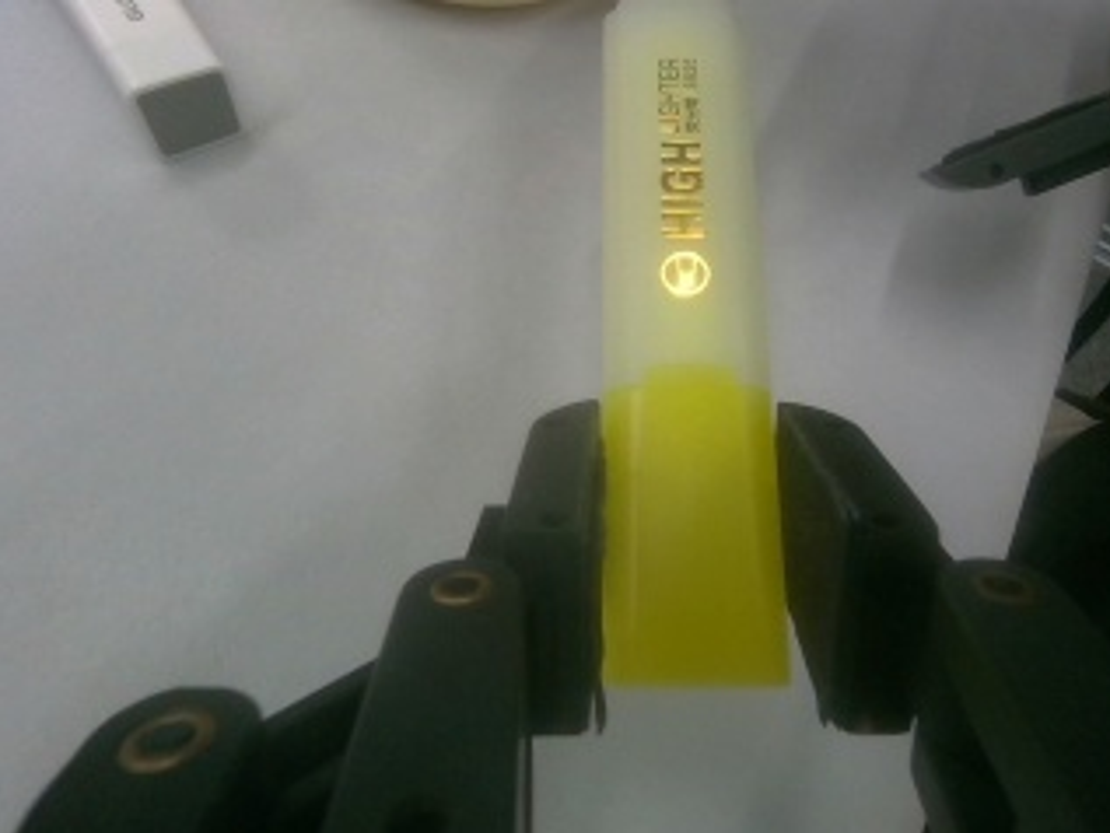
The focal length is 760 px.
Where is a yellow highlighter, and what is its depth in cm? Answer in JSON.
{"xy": [691, 596], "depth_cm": 8.0}
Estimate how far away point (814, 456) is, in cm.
8.5
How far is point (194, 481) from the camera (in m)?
0.134
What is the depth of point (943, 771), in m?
0.068
